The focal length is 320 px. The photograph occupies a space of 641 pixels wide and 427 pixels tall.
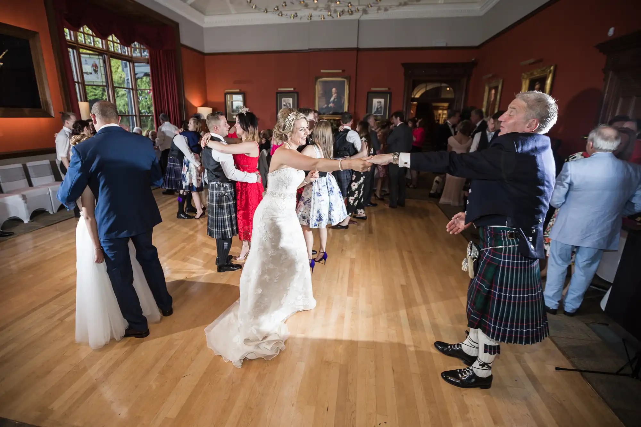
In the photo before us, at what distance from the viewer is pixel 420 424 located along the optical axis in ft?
6.01

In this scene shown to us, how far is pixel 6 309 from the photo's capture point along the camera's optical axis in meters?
2.84

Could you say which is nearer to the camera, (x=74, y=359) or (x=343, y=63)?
(x=74, y=359)

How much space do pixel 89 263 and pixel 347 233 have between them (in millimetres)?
3413

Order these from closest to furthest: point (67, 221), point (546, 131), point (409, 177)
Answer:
point (546, 131) < point (67, 221) < point (409, 177)

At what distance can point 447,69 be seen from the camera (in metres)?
8.96

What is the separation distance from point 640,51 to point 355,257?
12.0ft

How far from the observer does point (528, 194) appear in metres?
1.64

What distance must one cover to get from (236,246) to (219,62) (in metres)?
7.93

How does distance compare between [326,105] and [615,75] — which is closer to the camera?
[615,75]

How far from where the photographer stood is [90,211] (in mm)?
2174

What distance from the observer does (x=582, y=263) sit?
2.76 m

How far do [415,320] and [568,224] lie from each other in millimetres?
1515

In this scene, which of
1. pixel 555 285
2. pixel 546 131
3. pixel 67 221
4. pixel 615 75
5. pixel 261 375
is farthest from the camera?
pixel 67 221

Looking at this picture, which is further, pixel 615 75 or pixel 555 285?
pixel 615 75

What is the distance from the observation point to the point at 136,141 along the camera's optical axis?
2219 mm

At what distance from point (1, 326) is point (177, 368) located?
167 cm

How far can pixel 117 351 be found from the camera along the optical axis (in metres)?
2.36

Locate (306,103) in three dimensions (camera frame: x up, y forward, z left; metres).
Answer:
(3.41, 9.95, 0.42)

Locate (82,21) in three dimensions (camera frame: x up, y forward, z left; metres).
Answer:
(3.77, 6.28, 4.67)

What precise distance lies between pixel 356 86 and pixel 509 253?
8.66 m

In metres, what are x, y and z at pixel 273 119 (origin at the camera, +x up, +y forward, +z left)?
(2.97, 10.17, 1.50)

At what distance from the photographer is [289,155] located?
2.22 m
